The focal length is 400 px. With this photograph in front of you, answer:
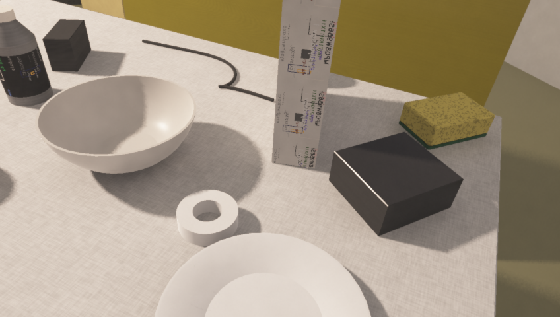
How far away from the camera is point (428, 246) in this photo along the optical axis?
43.9cm

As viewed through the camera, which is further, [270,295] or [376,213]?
[376,213]

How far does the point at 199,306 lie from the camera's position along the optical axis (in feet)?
1.177

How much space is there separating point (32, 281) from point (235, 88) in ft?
1.340

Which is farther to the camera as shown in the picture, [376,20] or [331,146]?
[376,20]

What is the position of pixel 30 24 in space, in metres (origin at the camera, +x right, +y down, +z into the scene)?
(-0.520, -0.279, 0.840)

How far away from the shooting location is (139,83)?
0.569 meters

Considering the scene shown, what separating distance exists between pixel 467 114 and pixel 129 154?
0.467 meters

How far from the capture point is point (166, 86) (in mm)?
562

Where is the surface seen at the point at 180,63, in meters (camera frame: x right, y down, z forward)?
(-0.183, -0.174, 0.743)

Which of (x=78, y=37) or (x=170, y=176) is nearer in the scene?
(x=170, y=176)

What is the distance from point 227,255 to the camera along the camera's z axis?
397mm

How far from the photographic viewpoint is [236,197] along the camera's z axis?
47.9cm

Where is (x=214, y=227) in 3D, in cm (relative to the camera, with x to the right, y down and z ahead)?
(-6.7, 7.1, 41.6)

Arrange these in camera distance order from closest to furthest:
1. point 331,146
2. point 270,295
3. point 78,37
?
point 270,295, point 331,146, point 78,37

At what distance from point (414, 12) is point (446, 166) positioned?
0.599 metres

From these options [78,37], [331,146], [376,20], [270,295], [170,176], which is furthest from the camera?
[376,20]

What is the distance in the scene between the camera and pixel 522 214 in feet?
5.128

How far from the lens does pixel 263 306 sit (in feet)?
1.200

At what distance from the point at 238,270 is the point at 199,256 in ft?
0.131

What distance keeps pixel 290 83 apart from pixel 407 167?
0.166 m

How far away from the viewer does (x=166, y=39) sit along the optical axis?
2.698 ft

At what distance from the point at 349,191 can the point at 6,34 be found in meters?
0.499
